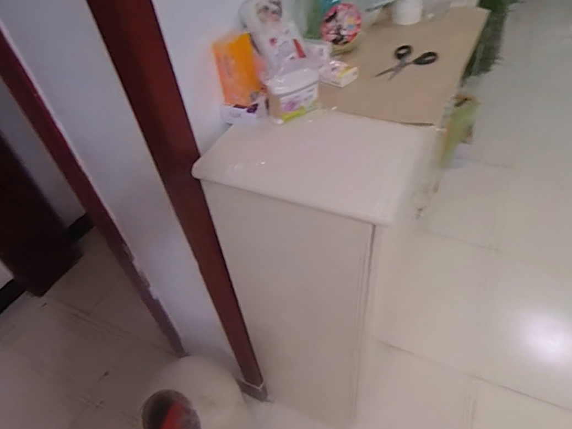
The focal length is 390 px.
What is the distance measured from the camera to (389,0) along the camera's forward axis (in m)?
0.937

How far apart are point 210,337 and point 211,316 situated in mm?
77

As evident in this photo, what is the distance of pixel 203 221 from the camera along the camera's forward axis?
0.778m

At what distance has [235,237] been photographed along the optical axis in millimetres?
802

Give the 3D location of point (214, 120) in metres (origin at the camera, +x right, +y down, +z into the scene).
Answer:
(-0.128, -0.169, 0.708)

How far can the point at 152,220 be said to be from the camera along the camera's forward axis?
3.692ft

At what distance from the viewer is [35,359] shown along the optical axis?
1.649 meters

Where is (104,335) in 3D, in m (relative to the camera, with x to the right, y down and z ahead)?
(-0.787, 0.524, 1.709)

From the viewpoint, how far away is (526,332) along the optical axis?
1609mm

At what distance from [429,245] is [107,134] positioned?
1.261 metres

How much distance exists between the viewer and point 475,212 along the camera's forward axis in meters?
1.885

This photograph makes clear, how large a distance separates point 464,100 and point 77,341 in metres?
2.131

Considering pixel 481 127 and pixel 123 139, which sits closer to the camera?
pixel 123 139

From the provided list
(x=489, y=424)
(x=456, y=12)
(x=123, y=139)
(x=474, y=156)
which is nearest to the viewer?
(x=123, y=139)

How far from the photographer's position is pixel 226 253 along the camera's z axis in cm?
82.1

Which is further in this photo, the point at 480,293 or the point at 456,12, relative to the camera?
the point at 480,293

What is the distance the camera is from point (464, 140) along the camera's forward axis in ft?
6.594

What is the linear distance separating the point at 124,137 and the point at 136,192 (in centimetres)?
21.1

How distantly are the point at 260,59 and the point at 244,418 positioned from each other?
1.089 meters

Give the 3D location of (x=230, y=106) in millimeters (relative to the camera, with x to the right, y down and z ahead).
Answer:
(-101, -196, 716)

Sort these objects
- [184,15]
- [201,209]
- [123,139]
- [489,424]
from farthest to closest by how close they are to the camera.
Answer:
[489,424]
[123,139]
[201,209]
[184,15]

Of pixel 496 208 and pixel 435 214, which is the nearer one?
pixel 435 214

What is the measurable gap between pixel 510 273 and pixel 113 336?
1753 mm
